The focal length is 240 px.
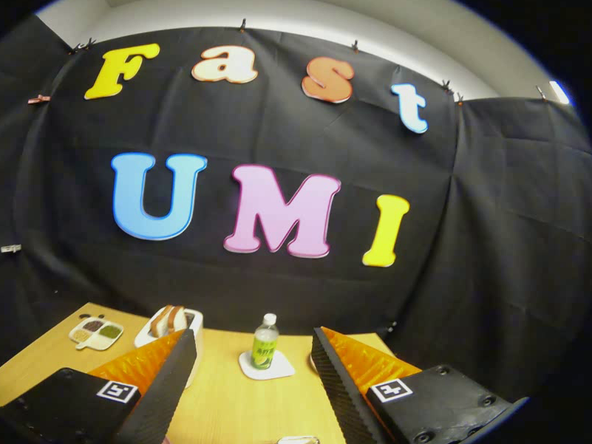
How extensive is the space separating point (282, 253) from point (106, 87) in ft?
3.60

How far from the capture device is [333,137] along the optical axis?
0.88m

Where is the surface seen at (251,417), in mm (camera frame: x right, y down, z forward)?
(-74, 494, 359)

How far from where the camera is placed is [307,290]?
3.010ft

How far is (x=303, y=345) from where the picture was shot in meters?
0.71

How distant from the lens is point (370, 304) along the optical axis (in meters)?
1.03

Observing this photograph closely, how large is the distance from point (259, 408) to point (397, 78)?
5.223 feet

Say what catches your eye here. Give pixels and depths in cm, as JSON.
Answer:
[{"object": "coaster", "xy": [279, 367], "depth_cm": 56.1}]

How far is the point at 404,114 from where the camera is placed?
38.74 inches

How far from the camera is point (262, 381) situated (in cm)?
50.2

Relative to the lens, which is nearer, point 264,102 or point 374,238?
point 264,102

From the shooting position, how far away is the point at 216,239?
0.80 m

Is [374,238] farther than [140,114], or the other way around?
[374,238]

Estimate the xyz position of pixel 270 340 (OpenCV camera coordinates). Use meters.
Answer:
(-0.052, 0.332, 0.523)

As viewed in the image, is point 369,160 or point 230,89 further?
point 369,160

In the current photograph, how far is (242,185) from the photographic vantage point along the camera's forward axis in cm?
79.8

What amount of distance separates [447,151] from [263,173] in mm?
1014

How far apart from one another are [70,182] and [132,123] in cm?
36.8
